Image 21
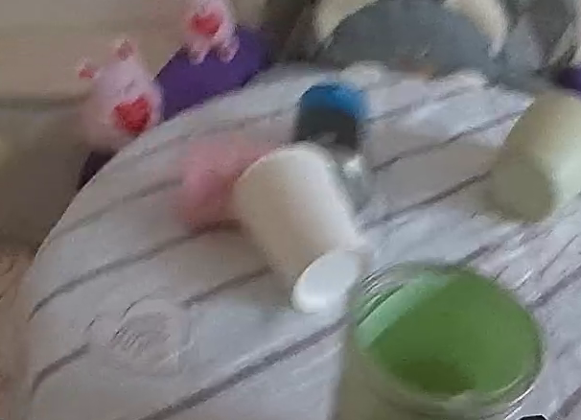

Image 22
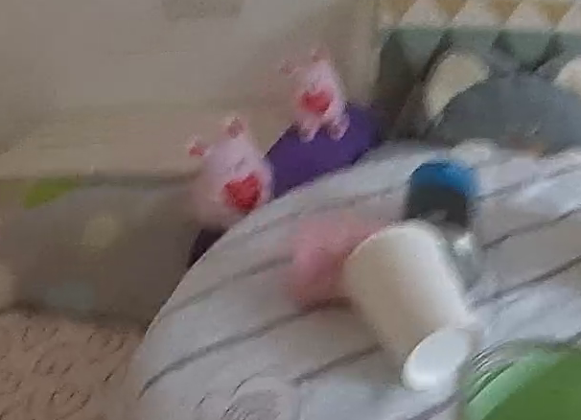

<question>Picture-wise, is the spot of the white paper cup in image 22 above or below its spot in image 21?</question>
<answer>below</answer>
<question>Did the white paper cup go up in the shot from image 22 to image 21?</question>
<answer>yes</answer>
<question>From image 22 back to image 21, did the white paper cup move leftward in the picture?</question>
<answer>yes</answer>
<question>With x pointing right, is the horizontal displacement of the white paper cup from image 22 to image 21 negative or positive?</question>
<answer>negative</answer>
